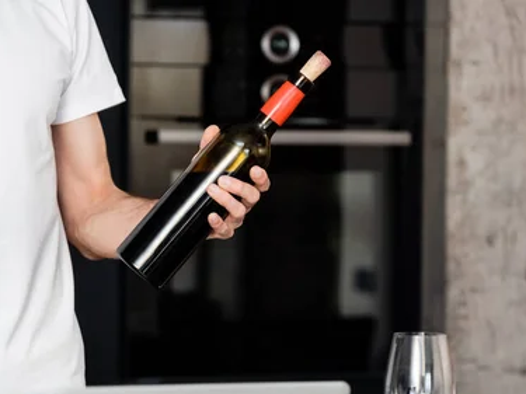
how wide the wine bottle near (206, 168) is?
around 0.06m
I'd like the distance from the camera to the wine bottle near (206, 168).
around 2.24m
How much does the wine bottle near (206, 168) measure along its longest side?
around 0.31m
